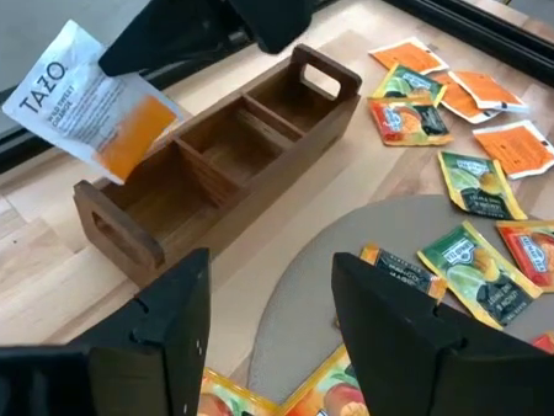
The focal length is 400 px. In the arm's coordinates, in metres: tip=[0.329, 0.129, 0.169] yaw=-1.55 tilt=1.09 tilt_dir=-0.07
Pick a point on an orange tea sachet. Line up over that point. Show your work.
Orange tea sachet: pixel (90, 100)
Spot straight below the gripper: below the image
Error right in the image ≈ -0.092 m
Error up in the image ≈ 0.143 m
Image right, in the arm's axes = (cos(yaw), sin(yaw)) = (cos(-1.55), sin(-1.55)) = (0.021, -1.000)
Image up, in the arm's axes = (-sin(yaw), cos(yaw)) = (1.000, 0.021)
Move = error right × image right + error up × image up = -0.092 × (0.021, -1.000) + 0.143 × (1.000, 0.021) = (0.141, 0.095) m
New position = tip + move = (0.329, 0.129) + (0.141, 0.095) = (0.470, 0.224) m
Length of the move = √(0.141² + 0.095²) = 0.170 m
Already lined up (within 0.02 m)? 0.170 ≥ 0.02, so no
